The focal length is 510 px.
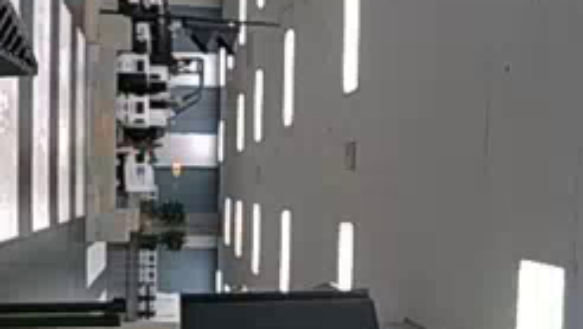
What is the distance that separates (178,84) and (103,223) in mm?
5738

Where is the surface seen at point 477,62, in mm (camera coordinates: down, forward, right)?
(-517, 2857, 941)

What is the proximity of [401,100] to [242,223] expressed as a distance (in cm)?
625.4

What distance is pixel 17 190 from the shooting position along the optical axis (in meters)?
3.44

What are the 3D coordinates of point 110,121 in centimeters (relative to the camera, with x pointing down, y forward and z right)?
(-62.1, 718.4, -261.4)

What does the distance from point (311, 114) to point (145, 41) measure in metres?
4.44

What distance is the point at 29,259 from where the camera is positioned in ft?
12.21

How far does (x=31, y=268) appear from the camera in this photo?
12.351ft

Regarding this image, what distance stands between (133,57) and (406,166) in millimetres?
6616

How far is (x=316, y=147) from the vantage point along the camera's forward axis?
5761 millimetres

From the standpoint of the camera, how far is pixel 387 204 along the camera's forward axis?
3878 millimetres

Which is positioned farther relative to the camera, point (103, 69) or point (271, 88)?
point (271, 88)

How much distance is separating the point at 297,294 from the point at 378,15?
295.3cm

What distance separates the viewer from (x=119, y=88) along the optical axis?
9033 millimetres

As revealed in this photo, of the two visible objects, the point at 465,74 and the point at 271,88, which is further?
the point at 271,88

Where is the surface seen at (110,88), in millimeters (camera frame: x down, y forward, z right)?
(-1090, 7165, -2596)

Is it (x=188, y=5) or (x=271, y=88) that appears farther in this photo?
(x=188, y=5)

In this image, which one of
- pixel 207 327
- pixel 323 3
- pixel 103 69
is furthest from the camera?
pixel 103 69

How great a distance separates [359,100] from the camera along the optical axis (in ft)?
14.97

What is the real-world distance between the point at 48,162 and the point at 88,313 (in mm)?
2344

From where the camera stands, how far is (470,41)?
293.6cm

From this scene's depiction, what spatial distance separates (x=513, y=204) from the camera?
251.4 centimetres

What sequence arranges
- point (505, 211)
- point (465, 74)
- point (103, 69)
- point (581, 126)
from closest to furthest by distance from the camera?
point (581, 126)
point (505, 211)
point (465, 74)
point (103, 69)
